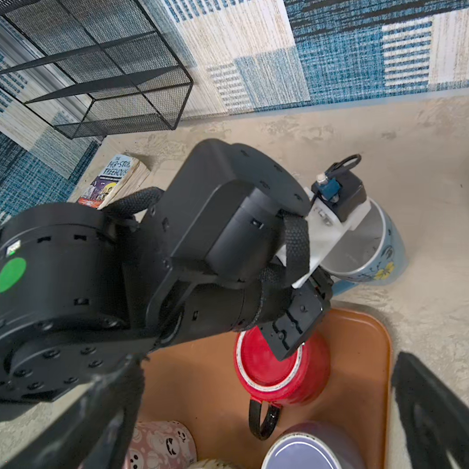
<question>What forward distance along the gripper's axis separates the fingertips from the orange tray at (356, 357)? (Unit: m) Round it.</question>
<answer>0.17 m</answer>
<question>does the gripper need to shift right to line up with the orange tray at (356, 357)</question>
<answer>Yep</answer>
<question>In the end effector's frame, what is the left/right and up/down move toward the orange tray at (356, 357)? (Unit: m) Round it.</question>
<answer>Right 0.10 m; down 0.21 m</answer>
